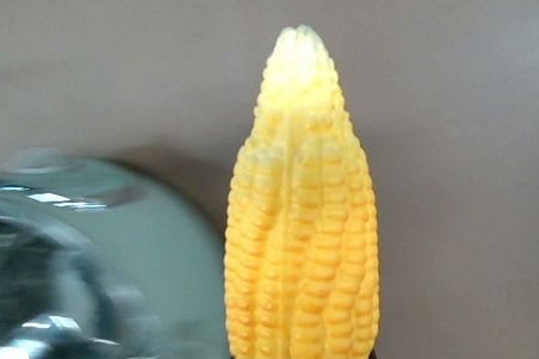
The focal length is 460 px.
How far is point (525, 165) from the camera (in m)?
0.34
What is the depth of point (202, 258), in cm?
34.8
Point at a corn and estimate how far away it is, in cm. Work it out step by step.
Position in the image: (302, 226)
Edges: (225, 248), (376, 248)
Size in pixels = 376 - 225 = 151 px
Actual size: about 3.9 cm
Depth = focal length * actual size / size in pixels = 460 * 3.9 / 151 = 11.9 cm
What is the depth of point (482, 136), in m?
0.34
